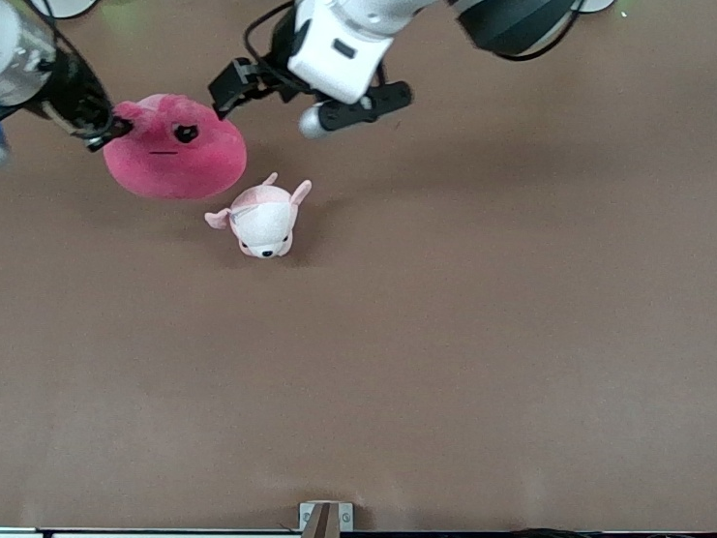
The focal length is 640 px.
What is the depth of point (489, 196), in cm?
114.5
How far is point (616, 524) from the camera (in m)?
0.953
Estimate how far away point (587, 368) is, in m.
1.032
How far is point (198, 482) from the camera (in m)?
0.986
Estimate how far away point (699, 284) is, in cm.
108.2
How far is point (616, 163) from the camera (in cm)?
116.2
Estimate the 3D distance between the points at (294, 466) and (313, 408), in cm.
9.1
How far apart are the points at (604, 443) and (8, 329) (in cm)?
98.6
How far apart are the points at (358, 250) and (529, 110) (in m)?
0.424
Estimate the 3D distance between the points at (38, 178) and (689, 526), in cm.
121.4
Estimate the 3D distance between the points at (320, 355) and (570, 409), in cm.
40.4
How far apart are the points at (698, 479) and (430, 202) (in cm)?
59.3
